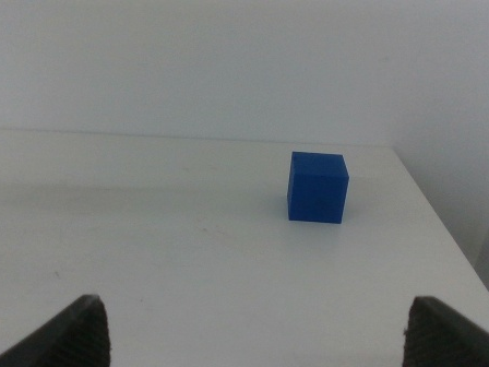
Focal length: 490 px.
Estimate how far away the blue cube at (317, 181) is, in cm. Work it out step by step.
Physical size ≈ 6.9 cm
Opposite edges: (315, 222), (320, 153)
Size in pixels = √((320 − 315)² + (222 − 153)²) = 69 px
Distance = focal length × physical size / size in pixels = 490 × 6.9 / 69 = 49.0 cm
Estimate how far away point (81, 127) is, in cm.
64.9
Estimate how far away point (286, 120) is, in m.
0.636
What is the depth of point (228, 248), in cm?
42.7
